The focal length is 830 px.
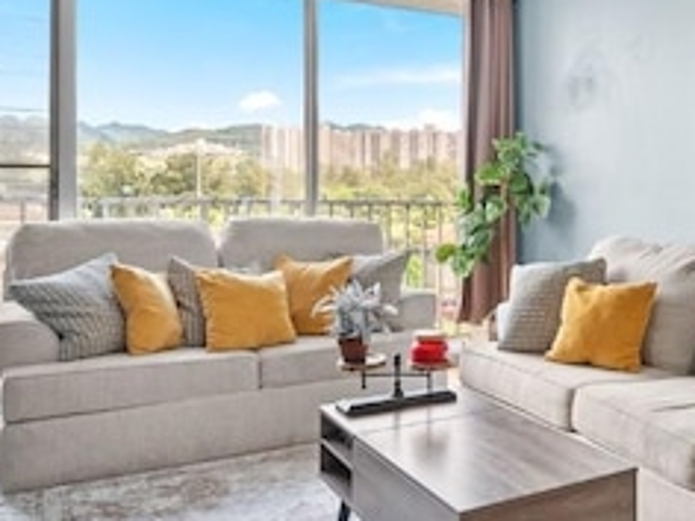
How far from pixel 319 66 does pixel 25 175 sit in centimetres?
164

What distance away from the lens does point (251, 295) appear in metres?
3.81

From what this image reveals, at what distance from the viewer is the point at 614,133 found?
169 inches

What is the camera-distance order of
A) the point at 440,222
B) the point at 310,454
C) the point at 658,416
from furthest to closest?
the point at 440,222 > the point at 310,454 > the point at 658,416

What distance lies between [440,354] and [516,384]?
781 mm

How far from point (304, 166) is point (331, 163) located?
245mm

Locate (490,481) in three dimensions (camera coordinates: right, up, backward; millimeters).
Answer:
(344, -521, -1932)

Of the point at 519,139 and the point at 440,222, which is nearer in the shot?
the point at 519,139

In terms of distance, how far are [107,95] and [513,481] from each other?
3553mm

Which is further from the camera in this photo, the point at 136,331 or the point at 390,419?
the point at 136,331

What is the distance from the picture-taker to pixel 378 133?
549 centimetres

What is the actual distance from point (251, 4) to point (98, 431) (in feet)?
9.27

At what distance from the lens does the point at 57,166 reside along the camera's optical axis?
15.0 feet

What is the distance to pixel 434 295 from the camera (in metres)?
4.26

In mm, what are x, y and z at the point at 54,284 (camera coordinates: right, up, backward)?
(-1113, -95, -3708)

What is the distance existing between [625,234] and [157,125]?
268 centimetres

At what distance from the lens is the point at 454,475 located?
1.99m

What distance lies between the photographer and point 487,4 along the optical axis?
515 cm

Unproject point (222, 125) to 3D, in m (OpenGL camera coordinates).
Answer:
(-0.67, 0.79, -5.17)

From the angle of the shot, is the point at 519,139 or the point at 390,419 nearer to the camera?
the point at 390,419

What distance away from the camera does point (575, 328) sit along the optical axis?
3201 mm

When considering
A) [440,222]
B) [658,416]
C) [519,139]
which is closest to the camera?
[658,416]

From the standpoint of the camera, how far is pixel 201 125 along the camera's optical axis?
5.13m
